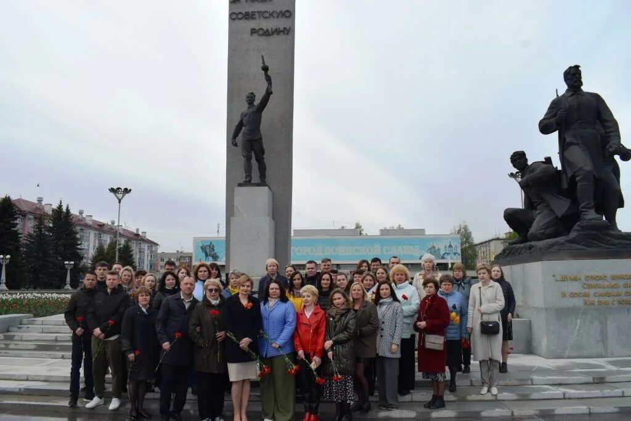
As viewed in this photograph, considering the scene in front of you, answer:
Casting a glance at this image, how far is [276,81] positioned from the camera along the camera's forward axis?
44.6 ft

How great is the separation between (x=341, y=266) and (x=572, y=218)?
4232 cm

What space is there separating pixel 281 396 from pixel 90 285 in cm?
318

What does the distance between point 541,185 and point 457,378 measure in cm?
502

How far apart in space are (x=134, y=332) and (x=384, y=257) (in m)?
45.6

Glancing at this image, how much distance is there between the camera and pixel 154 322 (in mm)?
6383

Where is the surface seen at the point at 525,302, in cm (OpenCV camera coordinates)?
(421, 184, 965)

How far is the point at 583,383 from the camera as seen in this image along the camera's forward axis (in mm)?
7066

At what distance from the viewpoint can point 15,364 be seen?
29.8 ft

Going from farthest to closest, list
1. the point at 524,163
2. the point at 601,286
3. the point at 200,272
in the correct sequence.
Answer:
the point at 524,163, the point at 601,286, the point at 200,272

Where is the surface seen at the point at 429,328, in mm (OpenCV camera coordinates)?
(1466, 1526, 6215)

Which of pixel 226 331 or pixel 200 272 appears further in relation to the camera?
pixel 200 272

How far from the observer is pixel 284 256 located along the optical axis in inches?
523

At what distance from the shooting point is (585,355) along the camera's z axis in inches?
340

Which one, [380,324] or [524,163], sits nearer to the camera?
[380,324]

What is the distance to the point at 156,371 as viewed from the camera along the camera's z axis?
6727mm

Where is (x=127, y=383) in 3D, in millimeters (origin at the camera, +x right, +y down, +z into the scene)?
(-2587, 2387, 6645)

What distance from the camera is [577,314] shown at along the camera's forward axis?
8781 millimetres

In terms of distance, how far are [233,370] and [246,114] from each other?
797cm

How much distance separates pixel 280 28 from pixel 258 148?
3860mm

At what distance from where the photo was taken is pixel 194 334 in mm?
5805

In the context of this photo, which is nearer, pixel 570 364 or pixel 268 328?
pixel 268 328

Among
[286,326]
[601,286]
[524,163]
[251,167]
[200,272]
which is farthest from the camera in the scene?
[251,167]
